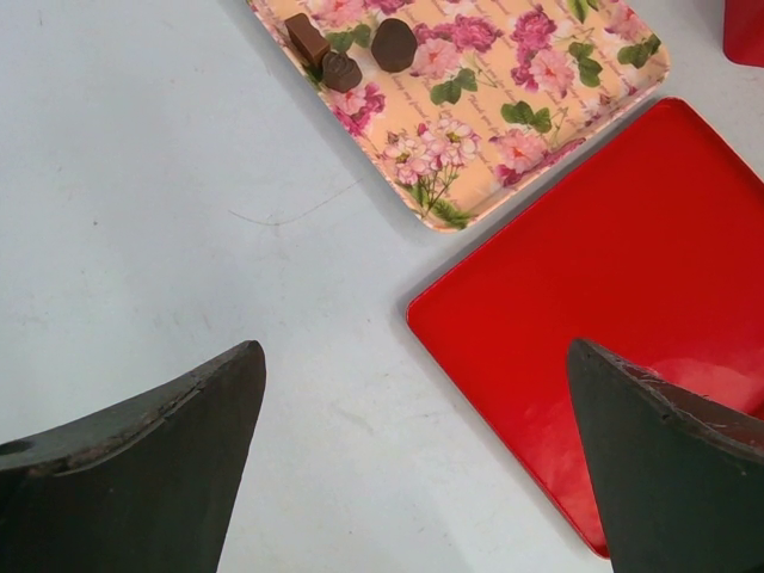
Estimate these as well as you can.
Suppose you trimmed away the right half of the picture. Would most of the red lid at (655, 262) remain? No.
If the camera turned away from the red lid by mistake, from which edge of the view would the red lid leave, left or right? Right.
